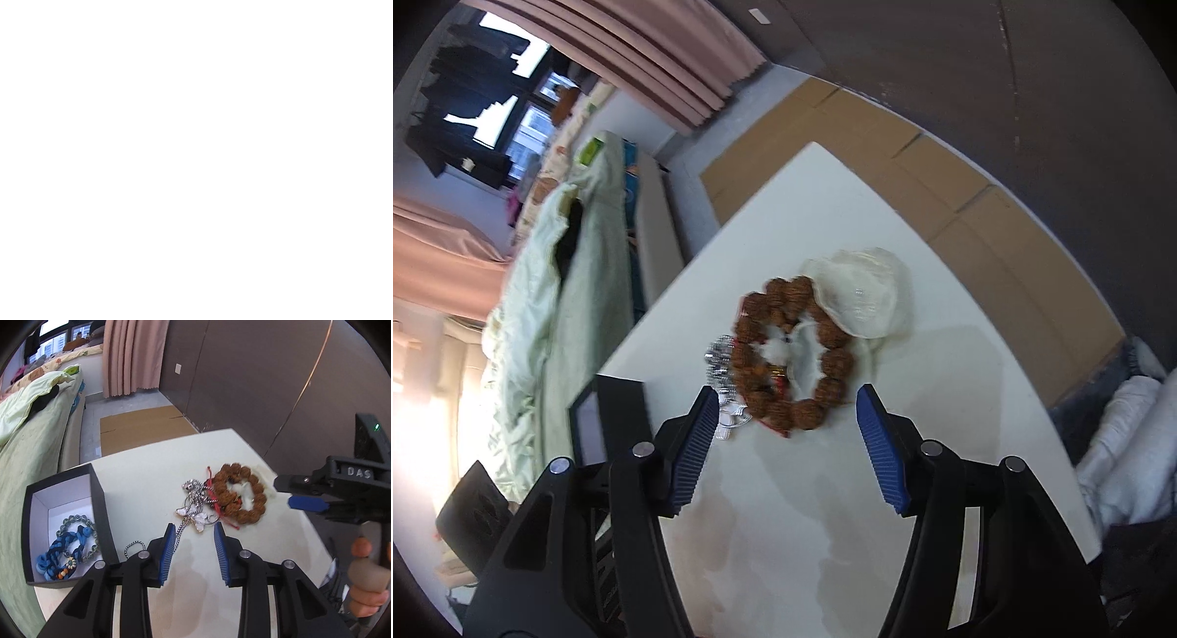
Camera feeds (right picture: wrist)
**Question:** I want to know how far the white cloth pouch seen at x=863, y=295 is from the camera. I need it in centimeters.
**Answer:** 18 cm.

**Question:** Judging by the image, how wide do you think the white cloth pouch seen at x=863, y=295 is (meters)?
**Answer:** 0.06 m.

